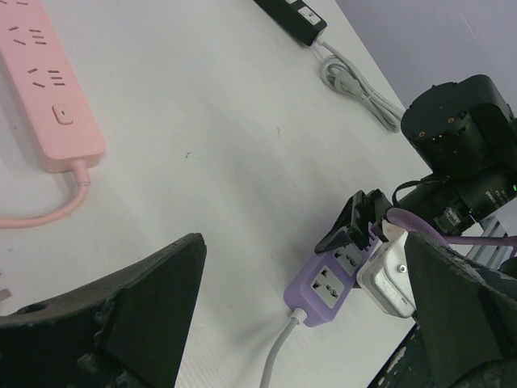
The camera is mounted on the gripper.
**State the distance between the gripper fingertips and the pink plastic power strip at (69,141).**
23.1 cm

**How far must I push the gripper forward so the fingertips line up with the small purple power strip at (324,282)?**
7.8 cm

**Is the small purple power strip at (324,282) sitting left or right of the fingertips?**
right

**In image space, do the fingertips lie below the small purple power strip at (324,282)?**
no

